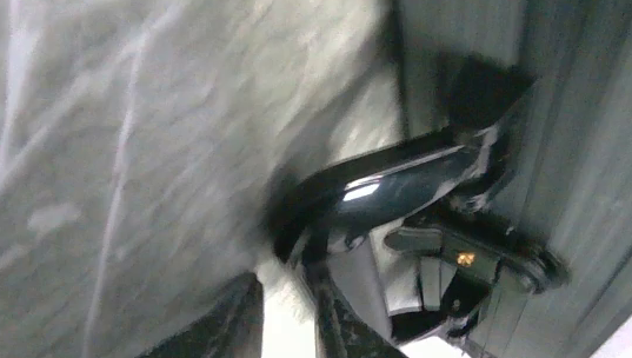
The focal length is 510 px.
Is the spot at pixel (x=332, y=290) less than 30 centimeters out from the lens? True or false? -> True
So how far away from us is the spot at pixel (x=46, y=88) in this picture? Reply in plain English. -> The camera depth at the spot at pixel (x=46, y=88) is 7.7 centimeters.
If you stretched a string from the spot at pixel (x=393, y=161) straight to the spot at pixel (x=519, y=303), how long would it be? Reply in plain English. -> The real-world distance between the spot at pixel (x=393, y=161) and the spot at pixel (x=519, y=303) is approximately 11.5 centimeters.
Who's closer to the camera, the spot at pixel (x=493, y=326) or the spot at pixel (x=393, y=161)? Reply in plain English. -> Weighing the spot at pixel (x=493, y=326) against the spot at pixel (x=393, y=161) for camera distance, the nearer is the spot at pixel (x=393, y=161).
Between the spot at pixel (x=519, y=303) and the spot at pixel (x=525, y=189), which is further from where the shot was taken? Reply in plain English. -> Of the spot at pixel (x=525, y=189) and the spot at pixel (x=519, y=303), the more distant from the viewpoint is the spot at pixel (x=519, y=303).
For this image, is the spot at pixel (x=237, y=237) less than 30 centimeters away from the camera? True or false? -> True
